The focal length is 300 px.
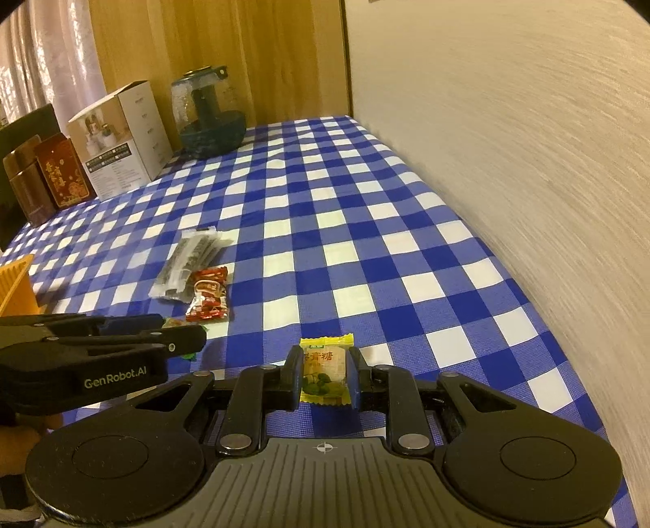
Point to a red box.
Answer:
(61,175)

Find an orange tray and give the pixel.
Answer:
[14,280]

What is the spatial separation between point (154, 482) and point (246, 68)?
2.119ft

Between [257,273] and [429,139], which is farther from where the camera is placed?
[429,139]

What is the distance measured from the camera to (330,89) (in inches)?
21.37

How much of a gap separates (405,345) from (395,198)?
0.19 m

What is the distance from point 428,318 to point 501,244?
105mm

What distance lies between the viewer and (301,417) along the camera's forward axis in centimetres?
16.4

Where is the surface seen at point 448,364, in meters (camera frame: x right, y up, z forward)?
(0.079, -0.053, 0.177)

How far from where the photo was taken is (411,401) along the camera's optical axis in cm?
7.2

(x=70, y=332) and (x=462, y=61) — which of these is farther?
(x=462, y=61)

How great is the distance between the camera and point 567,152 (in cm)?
13.1

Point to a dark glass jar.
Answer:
[211,118]

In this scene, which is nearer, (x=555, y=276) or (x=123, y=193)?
(x=555, y=276)

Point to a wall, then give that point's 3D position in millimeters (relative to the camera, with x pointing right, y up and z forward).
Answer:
(508, 142), at (144, 109, 187)

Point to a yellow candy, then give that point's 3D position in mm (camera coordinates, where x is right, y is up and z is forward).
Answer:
[325, 366], at (1, -39, 136)

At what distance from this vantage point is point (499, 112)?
18.4 cm

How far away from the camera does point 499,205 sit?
223 mm

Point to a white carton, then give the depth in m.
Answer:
(122,150), 0.404 m

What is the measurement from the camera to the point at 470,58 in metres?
0.19

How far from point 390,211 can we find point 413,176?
83mm

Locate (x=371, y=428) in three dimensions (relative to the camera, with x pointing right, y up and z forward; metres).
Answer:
(0.027, -0.083, 0.155)

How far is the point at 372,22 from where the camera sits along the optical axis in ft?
1.11
